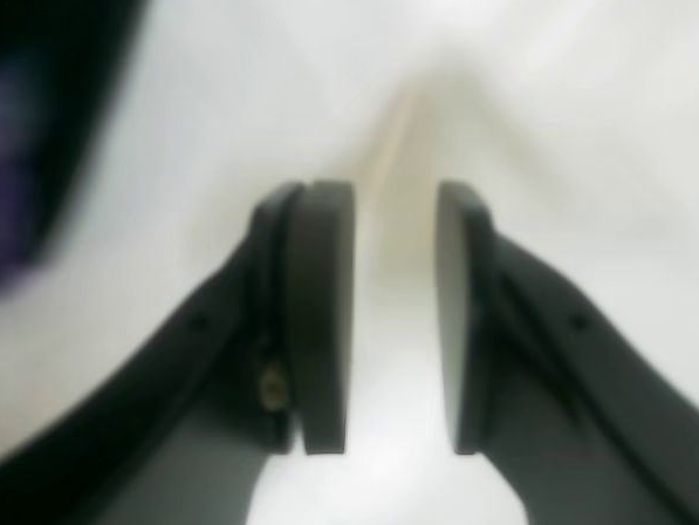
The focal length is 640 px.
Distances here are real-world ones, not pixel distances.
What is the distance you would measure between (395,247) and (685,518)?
0.367ft

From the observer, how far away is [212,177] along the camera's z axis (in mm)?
171

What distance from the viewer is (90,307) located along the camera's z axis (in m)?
0.181

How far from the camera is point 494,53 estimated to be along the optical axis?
15.3 cm

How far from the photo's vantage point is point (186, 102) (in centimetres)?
17.2

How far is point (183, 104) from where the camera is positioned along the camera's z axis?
17.2 cm

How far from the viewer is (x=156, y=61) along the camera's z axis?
6.83 inches

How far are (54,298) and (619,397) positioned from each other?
0.161m

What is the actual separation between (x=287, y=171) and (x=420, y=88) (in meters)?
0.040

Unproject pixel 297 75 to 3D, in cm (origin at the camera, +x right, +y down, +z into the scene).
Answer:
(-1.3, -4.8, 16.4)

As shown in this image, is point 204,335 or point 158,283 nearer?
point 204,335

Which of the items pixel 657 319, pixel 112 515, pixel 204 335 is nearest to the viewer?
pixel 112 515

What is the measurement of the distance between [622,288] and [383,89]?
0.075m

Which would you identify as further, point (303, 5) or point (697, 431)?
point (303, 5)

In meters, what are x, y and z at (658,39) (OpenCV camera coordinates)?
(0.072, -0.052, 0.143)

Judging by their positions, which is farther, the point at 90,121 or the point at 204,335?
the point at 90,121

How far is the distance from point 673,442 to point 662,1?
4.74 inches

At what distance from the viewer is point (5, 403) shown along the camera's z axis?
0.189 m

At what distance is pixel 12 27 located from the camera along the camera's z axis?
17.3 centimetres

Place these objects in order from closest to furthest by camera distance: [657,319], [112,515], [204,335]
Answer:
1. [112,515]
2. [204,335]
3. [657,319]

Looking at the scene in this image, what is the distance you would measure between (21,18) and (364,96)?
93 mm

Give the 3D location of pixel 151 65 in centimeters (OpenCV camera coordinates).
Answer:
(-5.2, -5.2, 17.4)

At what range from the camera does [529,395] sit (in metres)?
0.081
